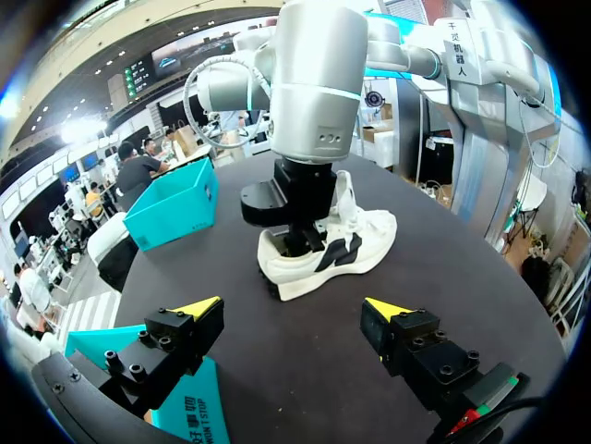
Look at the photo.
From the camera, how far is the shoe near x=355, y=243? 12.4 inches
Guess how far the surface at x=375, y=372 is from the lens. 7.9 inches
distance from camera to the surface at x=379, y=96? 94.5 inches
